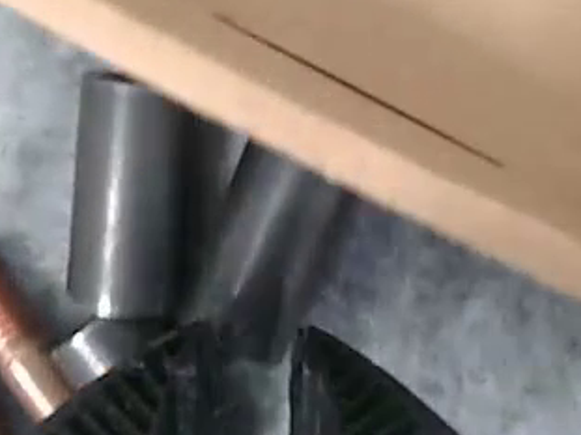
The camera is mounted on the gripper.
The distance from the camera to the spot at pixel 15,232 is 15.1 cm.
Along the camera's viewing axis, the spot at pixel 374,413 is 11.0 cm out.
The spot at pixel 170,239 lies at roughly 13.5 cm from the camera.
The camera depth at the spot at pixel 367,381 is 11.6 cm.
